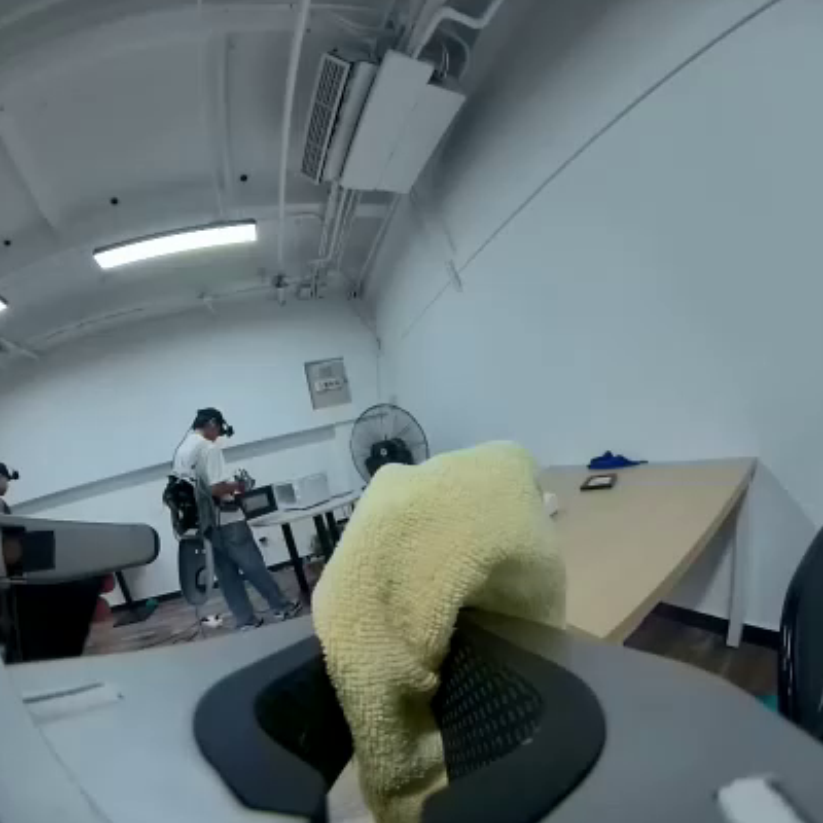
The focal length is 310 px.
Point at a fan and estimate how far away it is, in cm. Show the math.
Position in the image: (383, 437)
Opposite edges: (352, 449), (420, 426)
Apparent size = √((420 - 352)² + (449 - 426)²) = 72 px
True size ≈ 65.7 cm
Depth = focal length × true size / apparent size = 310 × 65.7 / 72 = 282.9 cm
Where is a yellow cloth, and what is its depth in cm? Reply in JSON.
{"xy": [453, 531], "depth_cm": 8.6}
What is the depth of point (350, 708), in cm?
7.4
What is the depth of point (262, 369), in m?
3.200
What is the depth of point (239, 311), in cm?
309.8
